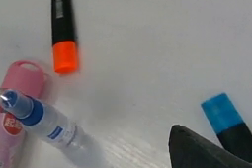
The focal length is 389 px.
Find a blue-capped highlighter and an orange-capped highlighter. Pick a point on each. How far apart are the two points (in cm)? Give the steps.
Blue-capped highlighter: pixel (231, 129), depth ≈ 33.8 cm
Orange-capped highlighter: pixel (63, 33), depth ≈ 44.0 cm
Gap in the image plane ≈ 17.8 cm
Depth gap = 44.0 − 33.8 = 10.2 cm
Straight-line distance = √(gap in the image plane² + depth gap²) = √(17.8² + 10.2²) = 20.5 cm
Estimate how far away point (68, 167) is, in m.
0.396
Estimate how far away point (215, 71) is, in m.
0.377
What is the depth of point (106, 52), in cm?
42.8
